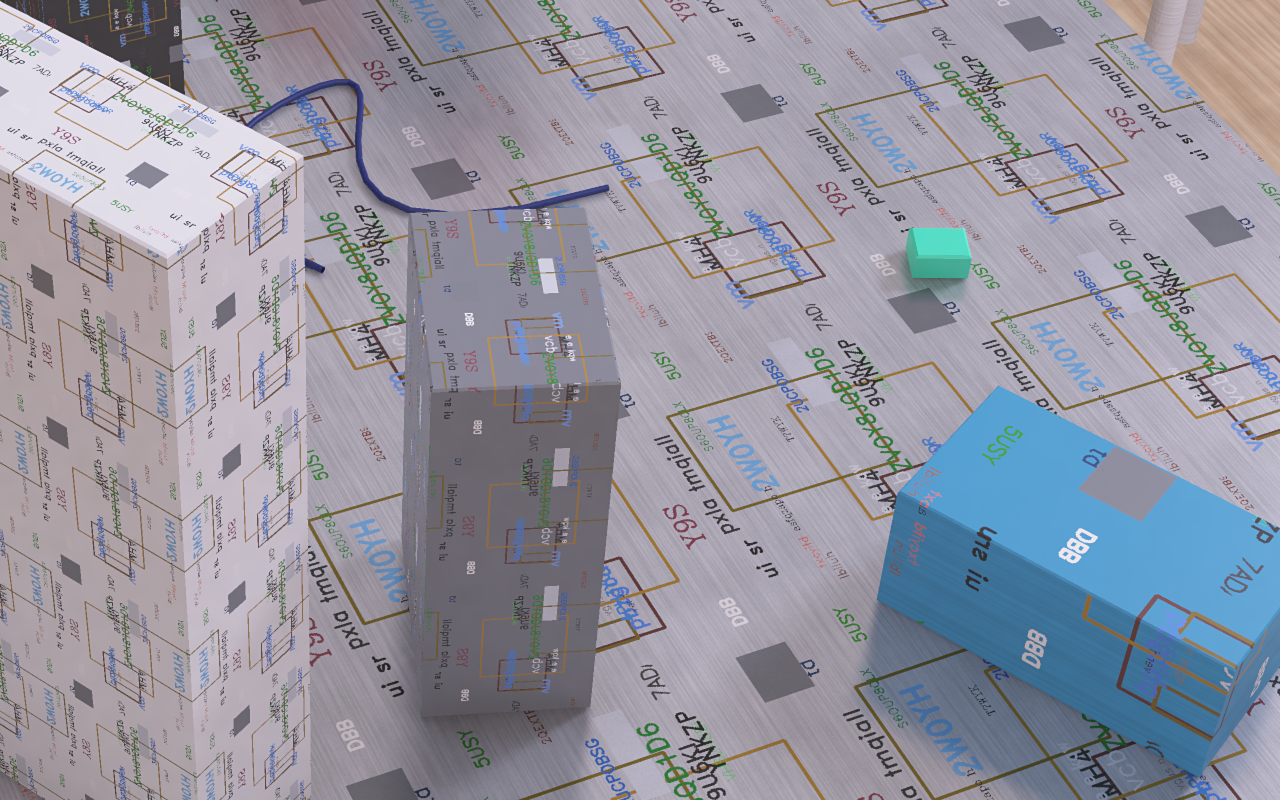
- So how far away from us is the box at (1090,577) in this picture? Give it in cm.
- 98.3 centimeters.
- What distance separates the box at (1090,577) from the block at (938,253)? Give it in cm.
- 23.8 centimeters.
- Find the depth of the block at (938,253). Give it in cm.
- 118.2 centimeters.
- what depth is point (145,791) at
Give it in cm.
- 90.4 centimeters.
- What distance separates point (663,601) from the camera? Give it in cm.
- 104.0 centimeters.
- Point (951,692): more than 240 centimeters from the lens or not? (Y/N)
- N.
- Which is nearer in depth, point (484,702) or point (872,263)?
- Point (484,702).
